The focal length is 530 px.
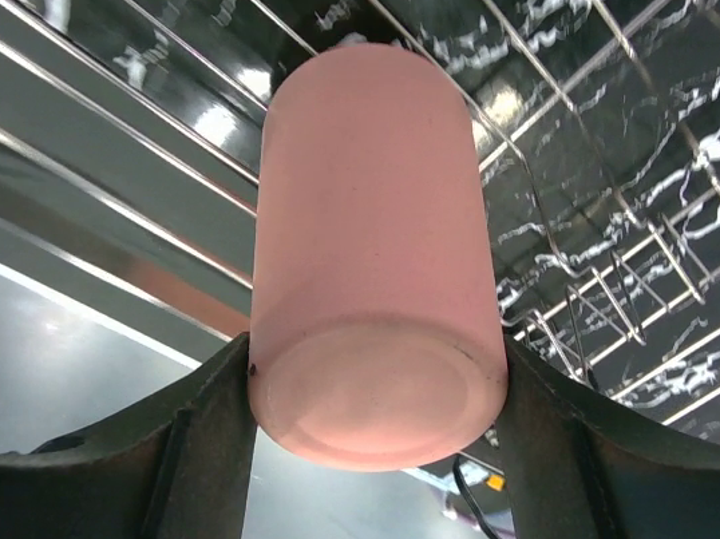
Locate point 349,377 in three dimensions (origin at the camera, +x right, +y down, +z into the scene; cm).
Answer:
(-0.2, 2.5, 12.2)

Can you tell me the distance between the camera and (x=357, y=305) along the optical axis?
0.376 feet

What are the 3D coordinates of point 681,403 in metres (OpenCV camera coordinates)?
(0.271, 0.113, 0.424)

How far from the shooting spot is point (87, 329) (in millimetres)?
308

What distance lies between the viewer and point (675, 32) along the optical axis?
0.784 ft

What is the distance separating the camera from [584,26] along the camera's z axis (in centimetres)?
23.3

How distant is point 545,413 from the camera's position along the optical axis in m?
0.096

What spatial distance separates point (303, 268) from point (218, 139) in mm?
146

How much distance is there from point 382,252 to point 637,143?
0.708 ft

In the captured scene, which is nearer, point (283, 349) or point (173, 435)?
point (173, 435)

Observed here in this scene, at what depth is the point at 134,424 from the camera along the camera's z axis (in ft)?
0.280

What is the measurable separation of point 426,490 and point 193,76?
382mm

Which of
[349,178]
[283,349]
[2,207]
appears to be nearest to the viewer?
[283,349]

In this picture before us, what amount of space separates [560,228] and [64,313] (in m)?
0.287

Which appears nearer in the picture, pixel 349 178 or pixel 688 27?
pixel 349 178

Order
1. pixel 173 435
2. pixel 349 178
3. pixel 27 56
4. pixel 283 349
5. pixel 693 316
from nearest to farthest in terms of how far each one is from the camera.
pixel 173 435
pixel 283 349
pixel 349 178
pixel 27 56
pixel 693 316

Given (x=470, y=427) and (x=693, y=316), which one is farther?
(x=693, y=316)

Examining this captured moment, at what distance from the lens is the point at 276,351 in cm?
11.9

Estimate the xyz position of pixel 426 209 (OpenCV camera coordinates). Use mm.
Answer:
(17, -16, 137)

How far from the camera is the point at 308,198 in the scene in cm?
14.3

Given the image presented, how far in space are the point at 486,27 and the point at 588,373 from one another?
0.265 meters

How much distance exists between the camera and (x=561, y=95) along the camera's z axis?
0.829ft

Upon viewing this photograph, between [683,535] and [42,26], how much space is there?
0.260m
